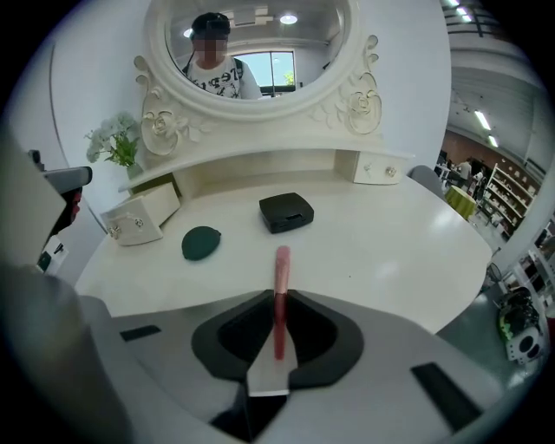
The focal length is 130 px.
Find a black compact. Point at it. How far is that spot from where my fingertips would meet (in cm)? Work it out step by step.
Where the fingertips would meet: at (270, 286), depth ≈ 10.7 cm
Black compact: at (287, 211), depth ≈ 17.3 cm
Ahead = object depth - fingertip depth = 17.3 - 10.7 = 6.6 cm
Right of the fingertips ≈ 1.8 cm
Down from the fingertips ≈ -7.2 cm
Straight-line distance = √(ahead² + right² + down²) = √(6.6² + 1.8² + (-7.2)²) = 9.9 cm
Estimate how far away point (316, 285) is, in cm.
11.6
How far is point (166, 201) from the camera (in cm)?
20.5
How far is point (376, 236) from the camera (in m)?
0.156
